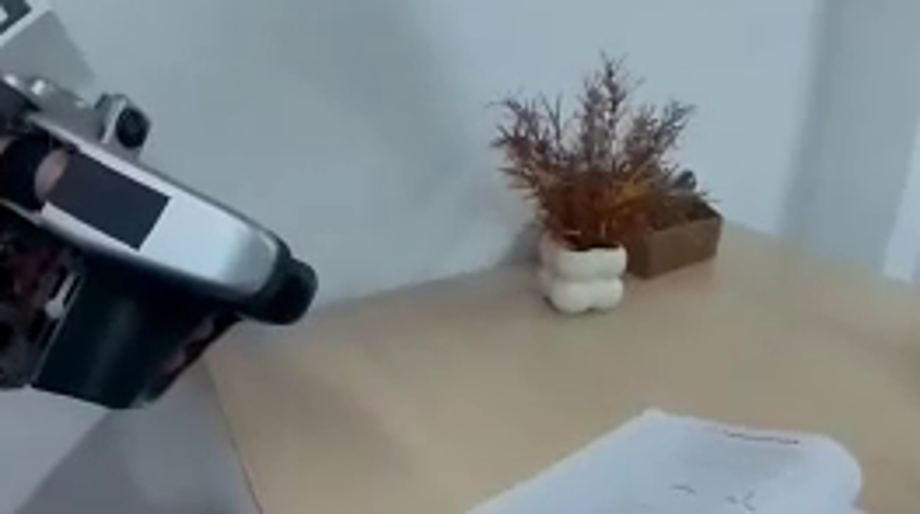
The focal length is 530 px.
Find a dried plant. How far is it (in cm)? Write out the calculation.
Pixel: (596, 155)
Opposite edges: (506, 100), (660, 196)
Size in pixels = √((660 - 506)² + (196 - 100)²) = 181 px
Actual size ≈ 19.9 cm
Distance = focal length · actual size / size in pixels = 530 · 19.9 / 181 = 58.3 cm
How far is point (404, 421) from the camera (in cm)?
42.5
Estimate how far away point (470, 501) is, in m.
0.346
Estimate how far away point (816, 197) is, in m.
1.322
